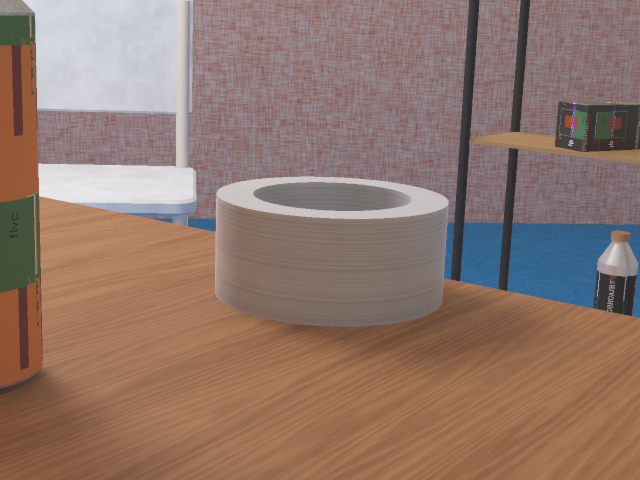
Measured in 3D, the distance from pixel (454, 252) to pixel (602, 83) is 2.55 m.
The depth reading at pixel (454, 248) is 1.78 m.
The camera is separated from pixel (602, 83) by 4.08 m.
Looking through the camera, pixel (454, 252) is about 1.78 m away.
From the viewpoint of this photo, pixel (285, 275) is 0.45 m away.
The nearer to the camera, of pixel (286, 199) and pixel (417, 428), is pixel (417, 428).
